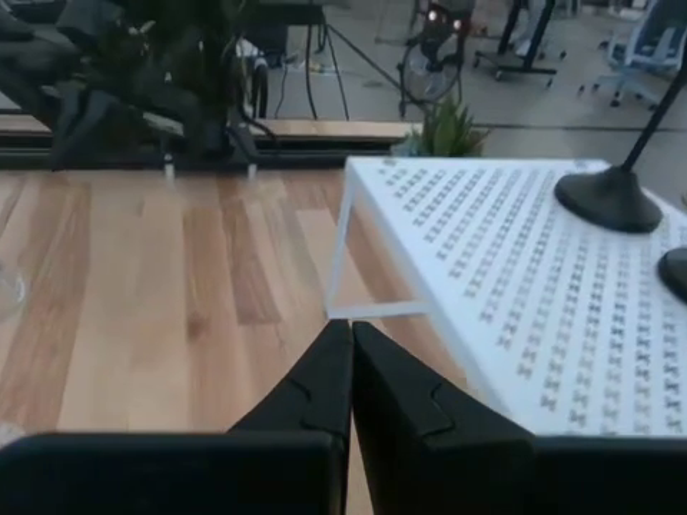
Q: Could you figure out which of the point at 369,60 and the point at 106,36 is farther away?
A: the point at 369,60
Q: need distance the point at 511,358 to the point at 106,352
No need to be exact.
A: 30 centimetres
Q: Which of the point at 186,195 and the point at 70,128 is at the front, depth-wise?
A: the point at 70,128
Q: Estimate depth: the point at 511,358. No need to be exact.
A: 20 centimetres
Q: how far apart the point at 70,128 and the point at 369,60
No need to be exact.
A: 403 centimetres
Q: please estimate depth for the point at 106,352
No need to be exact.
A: 35 centimetres
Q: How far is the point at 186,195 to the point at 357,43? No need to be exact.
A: 436 centimetres
